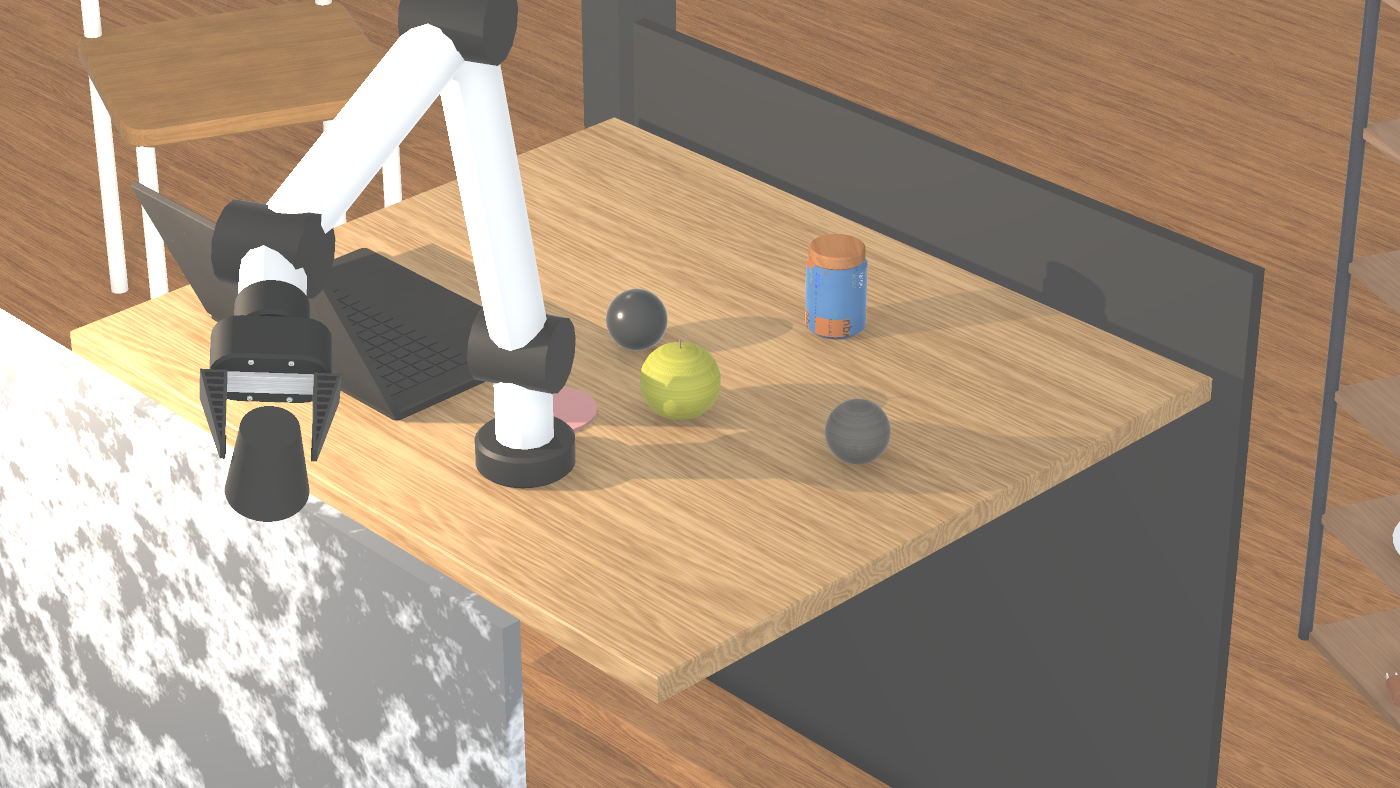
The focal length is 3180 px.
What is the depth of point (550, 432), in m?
3.190
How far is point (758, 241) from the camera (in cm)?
366.0
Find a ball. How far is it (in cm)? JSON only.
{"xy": [636, 319], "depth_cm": 338.9}
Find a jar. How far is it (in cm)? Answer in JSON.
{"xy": [836, 286], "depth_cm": 341.4}
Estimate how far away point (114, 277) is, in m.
5.295
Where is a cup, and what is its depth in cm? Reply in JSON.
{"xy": [268, 466], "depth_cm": 262.6}
